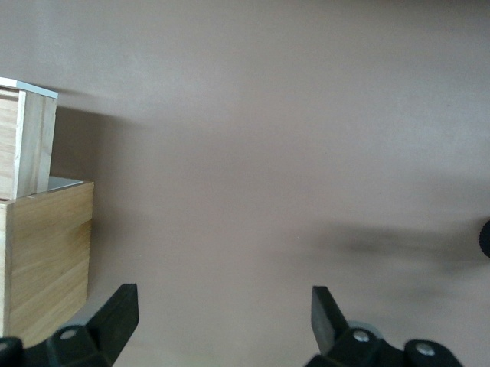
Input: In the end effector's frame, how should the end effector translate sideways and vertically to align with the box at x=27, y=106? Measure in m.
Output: 0.276 metres to the left; 0.136 metres up
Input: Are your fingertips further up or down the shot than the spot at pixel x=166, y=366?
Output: up
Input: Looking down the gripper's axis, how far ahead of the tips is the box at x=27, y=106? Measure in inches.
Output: 9.6 inches
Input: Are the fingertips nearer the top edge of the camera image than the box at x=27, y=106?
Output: no
